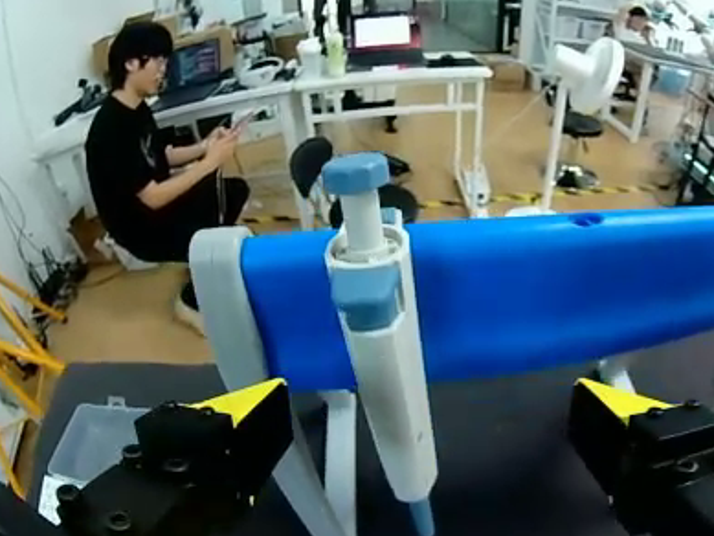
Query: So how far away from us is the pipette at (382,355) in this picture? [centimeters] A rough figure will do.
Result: The pipette at (382,355) sits about 11 centimeters away.
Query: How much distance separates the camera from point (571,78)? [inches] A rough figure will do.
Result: Maybe 46 inches.
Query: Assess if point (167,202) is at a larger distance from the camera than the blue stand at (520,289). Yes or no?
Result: Yes.
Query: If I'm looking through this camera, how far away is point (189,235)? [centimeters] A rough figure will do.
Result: I'd estimate 133 centimeters.
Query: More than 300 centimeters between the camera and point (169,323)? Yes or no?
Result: No.
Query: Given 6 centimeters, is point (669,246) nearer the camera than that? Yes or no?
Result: No.
